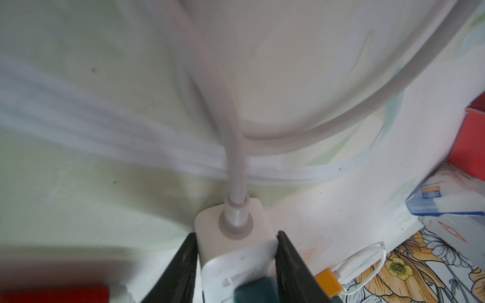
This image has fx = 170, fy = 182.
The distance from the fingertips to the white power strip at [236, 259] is 1.2 cm.
